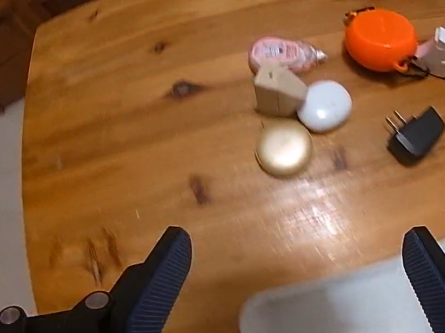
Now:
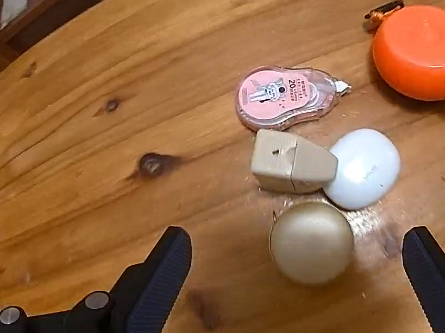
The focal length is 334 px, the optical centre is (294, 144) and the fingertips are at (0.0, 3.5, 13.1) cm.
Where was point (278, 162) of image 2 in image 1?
[270, 81]
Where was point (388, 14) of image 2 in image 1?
[360, 13]
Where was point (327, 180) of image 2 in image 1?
[298, 99]
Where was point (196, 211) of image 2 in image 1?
[208, 120]
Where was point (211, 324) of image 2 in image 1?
[203, 202]
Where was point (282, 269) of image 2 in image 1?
[260, 162]
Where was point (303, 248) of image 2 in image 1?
[277, 150]
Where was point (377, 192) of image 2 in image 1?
[333, 122]
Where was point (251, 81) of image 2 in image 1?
[261, 42]
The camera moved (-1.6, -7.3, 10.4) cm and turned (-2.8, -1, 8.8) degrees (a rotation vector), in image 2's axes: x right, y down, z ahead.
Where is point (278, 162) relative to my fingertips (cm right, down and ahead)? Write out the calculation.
Match in image 1: (270, 81)
Lens distortion: small
With the camera's turn undone = (270, 81) rotated by (2.8, 1, -8.8) degrees = (265, 68)
Parallax in y = 68 − 162 = -94 px
Pixels from centre = 68 − 144 = -76 px
Depth = (focal length × move down − pixels from centre × move ahead) ÷ parallax = (334 × (-7.3) − (-76) × 10.4) ÷ (-94) = (-2438.2 − (-790.4)) ÷ (-94) = -1647.8 ÷ (-94) = 17.5 cm
Right of the camera = (x − centre x) × depth ÷ focal length = (278 − 294) × 17.5 ÷ 334 = -0.8 cm
Down from the camera = (y − centre y) × depth ÷ focal length = (162 − 144) × 17.5 ÷ 334 = 0.9 cm
Offset = (right, down, depth) − fingertips = (-0.8, 0.9, 17.5) − (0.0, 3.5, 13.1) = (-0.8, -2.6, 4.4) cm
Would closing now pinch that exact spot? no
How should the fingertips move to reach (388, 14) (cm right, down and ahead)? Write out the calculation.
Match in image 1: (360, 13)
Lens distortion: too large to triangulate
Depth ≈ 23.0 cm
Right of the camera ≈ 7.0 cm
Down from the camera ≈ -9.8 cm
Offset = (right, down, depth) − fingertips = (7.0, -9.8, 23.0) − (0.0, 3.5, 13.1) = (7.0, -13.3, 9.9) cm
Would closing now pinch that exact spot? no
